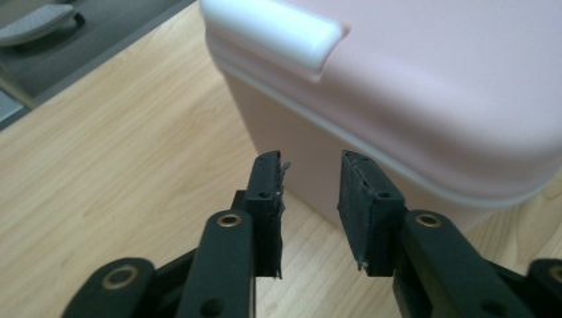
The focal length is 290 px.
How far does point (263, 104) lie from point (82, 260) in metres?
0.20

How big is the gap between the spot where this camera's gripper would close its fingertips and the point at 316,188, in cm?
8.7

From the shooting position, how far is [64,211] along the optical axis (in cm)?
26.2

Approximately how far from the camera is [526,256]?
193mm

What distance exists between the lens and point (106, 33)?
1.51 meters

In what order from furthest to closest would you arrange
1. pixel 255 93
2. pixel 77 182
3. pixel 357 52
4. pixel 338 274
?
pixel 77 182, pixel 338 274, pixel 255 93, pixel 357 52

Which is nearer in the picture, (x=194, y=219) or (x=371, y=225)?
(x=371, y=225)

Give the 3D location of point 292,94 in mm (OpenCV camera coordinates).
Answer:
(5, -31, 137)

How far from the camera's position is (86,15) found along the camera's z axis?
164.2 cm

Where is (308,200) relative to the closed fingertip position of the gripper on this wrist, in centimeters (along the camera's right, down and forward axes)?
(1.1, 2.5, 11.3)

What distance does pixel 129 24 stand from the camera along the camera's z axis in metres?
1.53

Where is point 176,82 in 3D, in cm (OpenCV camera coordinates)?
(-12.1, -8.9, 33.4)

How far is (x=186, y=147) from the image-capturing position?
0.923 ft

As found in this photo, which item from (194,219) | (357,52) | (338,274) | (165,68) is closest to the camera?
(357,52)

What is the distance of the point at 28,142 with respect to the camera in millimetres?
315

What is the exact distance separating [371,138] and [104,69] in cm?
38.7

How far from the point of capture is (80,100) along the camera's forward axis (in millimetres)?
342

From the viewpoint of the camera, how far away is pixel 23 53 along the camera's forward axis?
59.82 inches

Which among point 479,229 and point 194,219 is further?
point 194,219

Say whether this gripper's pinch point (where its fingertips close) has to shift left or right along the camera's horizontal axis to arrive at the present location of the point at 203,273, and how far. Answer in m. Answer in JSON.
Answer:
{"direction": "left", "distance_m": 0.024}

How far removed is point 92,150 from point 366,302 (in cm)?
29.4

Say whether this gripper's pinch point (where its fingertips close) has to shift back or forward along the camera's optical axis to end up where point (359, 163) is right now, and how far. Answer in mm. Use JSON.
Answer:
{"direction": "back", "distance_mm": 22}

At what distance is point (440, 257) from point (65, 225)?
300mm

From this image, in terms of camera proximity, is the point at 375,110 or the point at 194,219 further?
the point at 194,219

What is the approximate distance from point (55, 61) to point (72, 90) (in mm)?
1469

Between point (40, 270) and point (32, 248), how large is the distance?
0.03 metres

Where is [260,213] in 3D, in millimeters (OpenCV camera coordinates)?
(-6, 14, 76)
